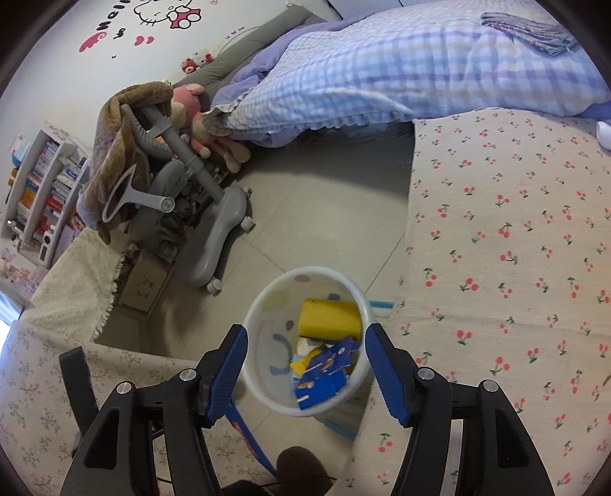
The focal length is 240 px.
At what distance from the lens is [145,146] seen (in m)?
0.67

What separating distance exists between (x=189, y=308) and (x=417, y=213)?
44.84 inches

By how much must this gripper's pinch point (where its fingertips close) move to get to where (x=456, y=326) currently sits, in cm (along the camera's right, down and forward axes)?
(12.1, 1.1, 3.4)

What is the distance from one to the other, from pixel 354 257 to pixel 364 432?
52.1 cm

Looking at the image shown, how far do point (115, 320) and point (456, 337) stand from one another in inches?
69.01

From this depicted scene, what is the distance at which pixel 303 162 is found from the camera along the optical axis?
1054 mm

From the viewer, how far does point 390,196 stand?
66.8 cm

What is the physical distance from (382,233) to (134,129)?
3.210 ft

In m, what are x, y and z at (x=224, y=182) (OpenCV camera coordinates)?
(-0.577, -0.594, 1.483)

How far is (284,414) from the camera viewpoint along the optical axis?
0.23 metres

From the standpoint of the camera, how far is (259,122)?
0.85m

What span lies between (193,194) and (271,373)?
146.9cm

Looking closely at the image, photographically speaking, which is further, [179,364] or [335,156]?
[335,156]

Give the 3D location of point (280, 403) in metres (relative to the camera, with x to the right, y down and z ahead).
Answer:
(-0.032, 0.158, 0.243)

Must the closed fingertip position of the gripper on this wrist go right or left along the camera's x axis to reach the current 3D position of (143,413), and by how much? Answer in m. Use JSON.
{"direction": "left", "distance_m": 0.059}

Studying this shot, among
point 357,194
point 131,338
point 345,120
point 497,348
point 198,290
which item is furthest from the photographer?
point 131,338

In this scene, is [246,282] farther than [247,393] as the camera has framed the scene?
Yes

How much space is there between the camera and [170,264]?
1425mm

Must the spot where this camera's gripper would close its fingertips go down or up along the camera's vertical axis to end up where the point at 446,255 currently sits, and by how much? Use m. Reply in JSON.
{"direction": "up", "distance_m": 0.050}

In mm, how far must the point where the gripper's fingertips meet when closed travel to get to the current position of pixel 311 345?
259

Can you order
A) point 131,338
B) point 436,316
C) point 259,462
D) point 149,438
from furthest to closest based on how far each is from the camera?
point 131,338, point 259,462, point 436,316, point 149,438

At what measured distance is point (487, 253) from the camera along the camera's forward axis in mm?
166

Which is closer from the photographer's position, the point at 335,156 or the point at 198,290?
the point at 335,156

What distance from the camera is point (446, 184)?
22.6 cm

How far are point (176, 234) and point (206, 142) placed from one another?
62.9 centimetres

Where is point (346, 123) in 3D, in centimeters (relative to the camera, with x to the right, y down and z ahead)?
(11.0, -41.6, 57.6)

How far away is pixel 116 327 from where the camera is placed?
1.14 m
